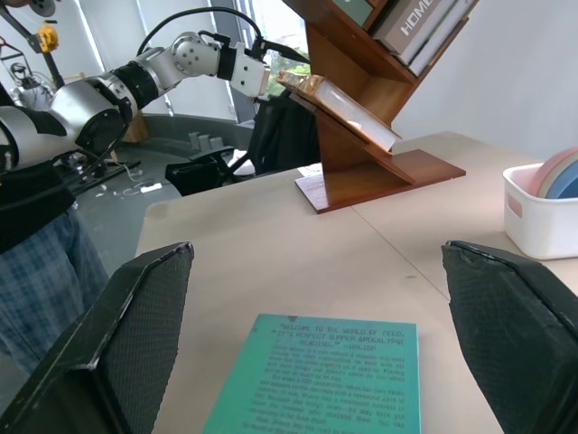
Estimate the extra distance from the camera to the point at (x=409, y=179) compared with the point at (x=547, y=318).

545 millimeters.

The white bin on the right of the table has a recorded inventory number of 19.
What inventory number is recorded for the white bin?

19

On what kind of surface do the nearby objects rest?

A light beige tabletop

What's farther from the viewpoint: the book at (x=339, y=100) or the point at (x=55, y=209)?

The point at (x=55, y=209).

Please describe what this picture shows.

A robot's wrist camera looks past two dark gripper fingers at a green book on a light table, with a tilted brown wooden bookshelf, a white bin and another robotic arm beyond it.

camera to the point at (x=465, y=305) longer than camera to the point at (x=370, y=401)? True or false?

False.

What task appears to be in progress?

Handling books at a bookshelf

